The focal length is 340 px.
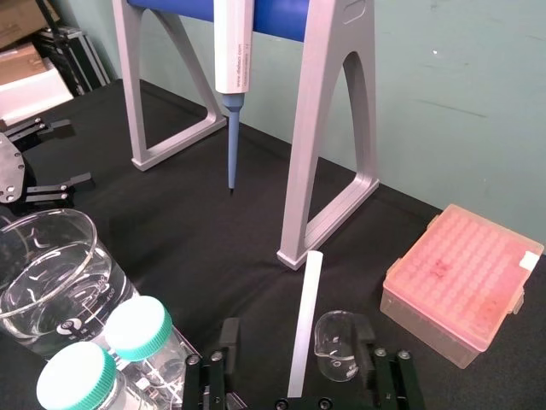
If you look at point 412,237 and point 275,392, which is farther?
point 412,237

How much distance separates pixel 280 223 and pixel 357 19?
0.23m

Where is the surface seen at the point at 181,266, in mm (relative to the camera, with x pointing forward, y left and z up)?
(364, 103, -61)

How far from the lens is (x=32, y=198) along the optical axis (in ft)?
1.02

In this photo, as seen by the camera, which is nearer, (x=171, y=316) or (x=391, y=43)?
(x=171, y=316)

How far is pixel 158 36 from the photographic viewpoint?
1.07 meters

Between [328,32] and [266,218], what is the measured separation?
0.23 metres

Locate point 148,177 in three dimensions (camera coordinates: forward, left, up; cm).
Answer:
(47.9, 18.2, 4.7)

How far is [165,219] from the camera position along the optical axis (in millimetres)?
417

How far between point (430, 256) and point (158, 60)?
1.17 metres

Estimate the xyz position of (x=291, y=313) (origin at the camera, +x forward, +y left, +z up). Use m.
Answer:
(0.315, -0.014, -0.097)

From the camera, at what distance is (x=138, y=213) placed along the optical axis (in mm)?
428

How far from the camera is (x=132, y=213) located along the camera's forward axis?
43.0 centimetres

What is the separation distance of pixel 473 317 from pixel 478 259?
56mm

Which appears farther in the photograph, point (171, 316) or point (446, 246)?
point (171, 316)

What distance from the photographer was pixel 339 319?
0.27m

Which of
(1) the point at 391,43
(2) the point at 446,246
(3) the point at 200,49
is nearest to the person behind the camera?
(2) the point at 446,246

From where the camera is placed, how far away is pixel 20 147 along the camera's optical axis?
1.130 ft

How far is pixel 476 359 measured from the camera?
27.2cm

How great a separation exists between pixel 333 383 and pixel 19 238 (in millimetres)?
275

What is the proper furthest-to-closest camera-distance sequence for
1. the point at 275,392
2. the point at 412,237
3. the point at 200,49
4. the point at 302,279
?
the point at 200,49 > the point at 412,237 > the point at 302,279 > the point at 275,392

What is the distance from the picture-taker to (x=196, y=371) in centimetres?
14.5

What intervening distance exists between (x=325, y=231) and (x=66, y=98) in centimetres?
154.4
